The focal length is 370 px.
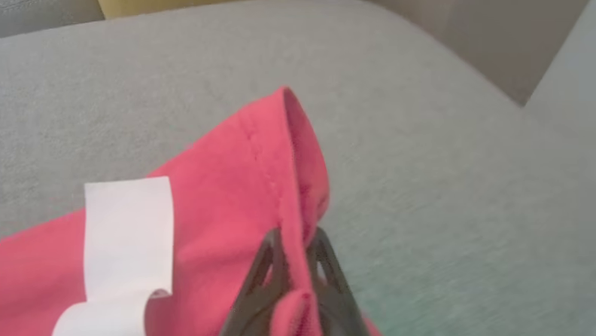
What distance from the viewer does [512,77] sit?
1.875 feet

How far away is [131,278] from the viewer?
0.379 ft

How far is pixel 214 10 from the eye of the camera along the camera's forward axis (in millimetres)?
319

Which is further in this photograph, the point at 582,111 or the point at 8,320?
the point at 582,111

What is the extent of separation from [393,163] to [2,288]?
181 mm

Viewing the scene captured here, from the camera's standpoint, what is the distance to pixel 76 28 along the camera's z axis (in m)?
0.29

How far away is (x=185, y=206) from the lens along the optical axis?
0.424 ft

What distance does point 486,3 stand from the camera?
0.43m

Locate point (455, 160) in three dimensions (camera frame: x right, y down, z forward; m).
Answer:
(0.089, -0.004, 0.212)

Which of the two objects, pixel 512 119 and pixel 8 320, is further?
pixel 512 119

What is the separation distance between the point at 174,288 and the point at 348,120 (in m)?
0.15

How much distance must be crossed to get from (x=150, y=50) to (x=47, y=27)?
0.942 ft

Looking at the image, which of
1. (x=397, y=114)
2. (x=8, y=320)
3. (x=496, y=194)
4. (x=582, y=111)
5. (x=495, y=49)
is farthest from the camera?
(x=582, y=111)

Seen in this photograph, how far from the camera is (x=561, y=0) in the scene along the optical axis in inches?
19.43

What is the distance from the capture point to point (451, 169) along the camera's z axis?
207 mm

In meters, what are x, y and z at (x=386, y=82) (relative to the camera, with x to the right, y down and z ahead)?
(0.059, -0.057, 0.259)

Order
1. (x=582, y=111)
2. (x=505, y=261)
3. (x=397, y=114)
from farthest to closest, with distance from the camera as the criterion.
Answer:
1. (x=582, y=111)
2. (x=397, y=114)
3. (x=505, y=261)

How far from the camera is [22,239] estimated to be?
14.0 cm

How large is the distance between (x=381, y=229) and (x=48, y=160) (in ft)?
0.57

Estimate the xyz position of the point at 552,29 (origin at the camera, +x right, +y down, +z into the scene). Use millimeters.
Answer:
(350, -191, 531)

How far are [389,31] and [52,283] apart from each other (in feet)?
0.95

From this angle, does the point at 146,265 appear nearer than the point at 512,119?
Yes

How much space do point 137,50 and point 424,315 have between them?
251mm
